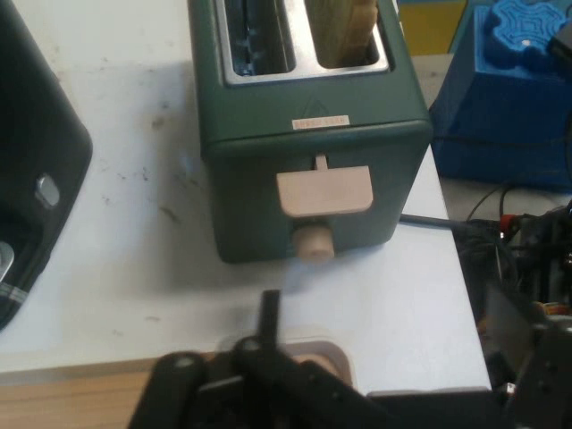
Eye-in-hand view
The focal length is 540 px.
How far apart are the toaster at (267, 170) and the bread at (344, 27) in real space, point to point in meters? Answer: About 0.099m
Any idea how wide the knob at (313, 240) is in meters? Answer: About 0.026m
